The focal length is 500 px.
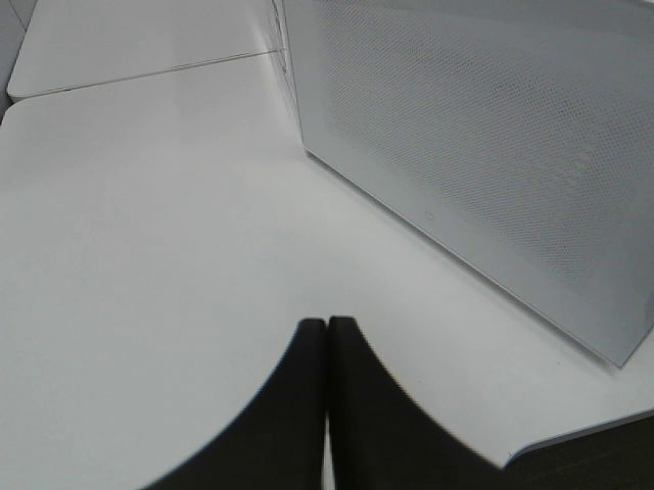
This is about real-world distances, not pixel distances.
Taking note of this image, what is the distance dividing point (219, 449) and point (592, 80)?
25.8 centimetres

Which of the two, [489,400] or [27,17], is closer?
[489,400]

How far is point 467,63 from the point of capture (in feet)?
1.02

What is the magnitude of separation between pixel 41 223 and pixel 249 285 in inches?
9.56

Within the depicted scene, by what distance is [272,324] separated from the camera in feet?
1.36

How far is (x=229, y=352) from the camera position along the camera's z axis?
0.40 m

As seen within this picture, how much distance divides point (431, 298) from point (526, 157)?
0.15 meters

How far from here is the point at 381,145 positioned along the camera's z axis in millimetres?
431

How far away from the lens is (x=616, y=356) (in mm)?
346

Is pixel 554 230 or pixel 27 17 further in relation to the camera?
pixel 27 17

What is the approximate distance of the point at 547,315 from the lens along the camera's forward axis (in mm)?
383

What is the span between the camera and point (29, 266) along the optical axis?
48.2 centimetres

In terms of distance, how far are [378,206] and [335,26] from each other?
0.17 m

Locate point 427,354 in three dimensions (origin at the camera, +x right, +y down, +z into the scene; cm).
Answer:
(7.8, 10.1, 38.6)

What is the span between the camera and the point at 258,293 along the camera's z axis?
437mm

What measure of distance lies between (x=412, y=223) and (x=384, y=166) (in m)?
0.06

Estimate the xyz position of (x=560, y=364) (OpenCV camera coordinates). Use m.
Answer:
(0.172, 0.104, 0.372)

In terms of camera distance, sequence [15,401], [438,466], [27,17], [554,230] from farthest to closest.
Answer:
[27,17]
[15,401]
[554,230]
[438,466]

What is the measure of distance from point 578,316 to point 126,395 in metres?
0.34

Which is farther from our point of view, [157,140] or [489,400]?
[157,140]

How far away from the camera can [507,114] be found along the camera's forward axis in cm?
30.6

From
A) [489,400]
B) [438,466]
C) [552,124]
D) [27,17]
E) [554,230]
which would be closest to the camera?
[438,466]

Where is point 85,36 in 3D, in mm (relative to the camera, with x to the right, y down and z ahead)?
(-372, -290, 790)
